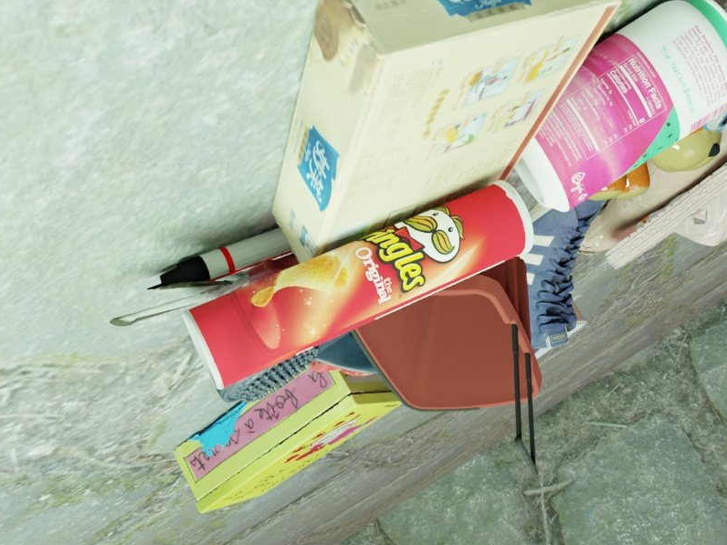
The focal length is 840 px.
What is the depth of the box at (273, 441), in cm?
90.3
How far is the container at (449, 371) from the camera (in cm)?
61.5
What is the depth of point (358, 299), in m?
0.490
